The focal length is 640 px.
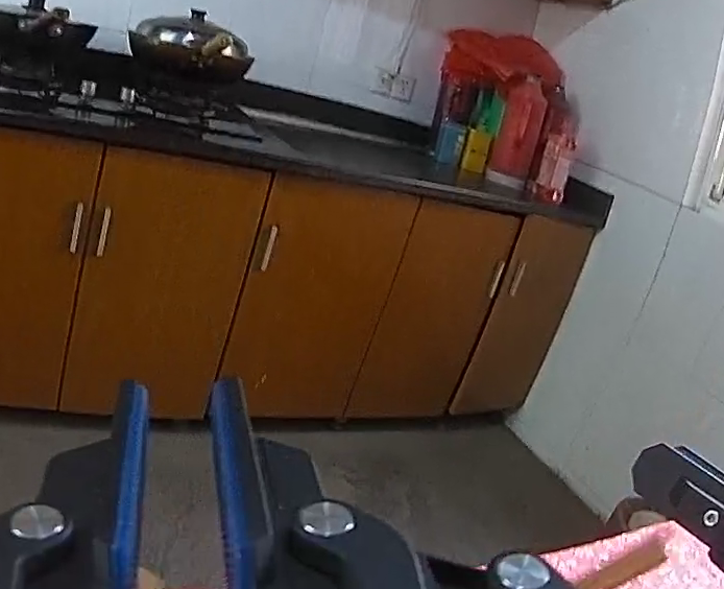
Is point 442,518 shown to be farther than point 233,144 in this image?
Yes

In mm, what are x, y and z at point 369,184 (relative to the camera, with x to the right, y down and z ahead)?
(23, -262, 1537)

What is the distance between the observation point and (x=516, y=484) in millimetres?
1971

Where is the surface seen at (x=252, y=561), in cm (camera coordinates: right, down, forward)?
(-1.2, 3.3, 7.4)

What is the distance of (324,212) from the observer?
1.51 m

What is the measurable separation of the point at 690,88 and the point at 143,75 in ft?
5.31

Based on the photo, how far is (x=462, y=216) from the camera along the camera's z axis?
1.73 m

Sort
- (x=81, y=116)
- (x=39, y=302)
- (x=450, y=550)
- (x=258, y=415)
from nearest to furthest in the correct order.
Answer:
(x=81, y=116)
(x=39, y=302)
(x=450, y=550)
(x=258, y=415)

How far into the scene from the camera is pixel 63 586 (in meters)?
0.07

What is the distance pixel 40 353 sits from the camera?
1319mm

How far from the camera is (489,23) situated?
220.1cm

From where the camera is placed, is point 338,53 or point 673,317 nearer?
point 673,317

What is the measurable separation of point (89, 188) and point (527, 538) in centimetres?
148.2

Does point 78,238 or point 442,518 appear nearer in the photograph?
point 78,238

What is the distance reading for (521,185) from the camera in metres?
2.03

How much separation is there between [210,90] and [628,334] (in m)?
1.46

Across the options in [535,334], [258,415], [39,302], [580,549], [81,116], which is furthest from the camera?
[535,334]

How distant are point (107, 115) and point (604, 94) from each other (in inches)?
64.50

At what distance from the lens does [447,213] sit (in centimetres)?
169.4

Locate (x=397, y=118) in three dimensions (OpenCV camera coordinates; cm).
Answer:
(14.0, -59.5, 216.2)

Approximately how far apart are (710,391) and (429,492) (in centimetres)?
87.9

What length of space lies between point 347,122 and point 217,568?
56.08 inches

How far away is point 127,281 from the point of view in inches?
53.02
